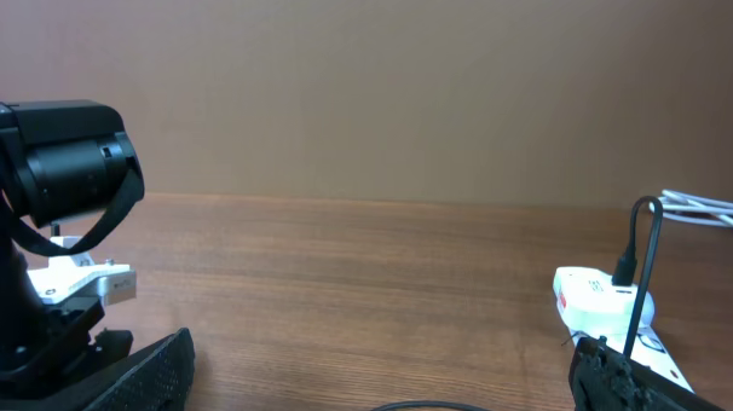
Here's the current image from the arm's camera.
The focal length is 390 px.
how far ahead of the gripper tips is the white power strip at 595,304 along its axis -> 187 mm
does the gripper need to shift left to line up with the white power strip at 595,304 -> no
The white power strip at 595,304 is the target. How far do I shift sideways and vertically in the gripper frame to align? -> right 172 mm and down 129 mm
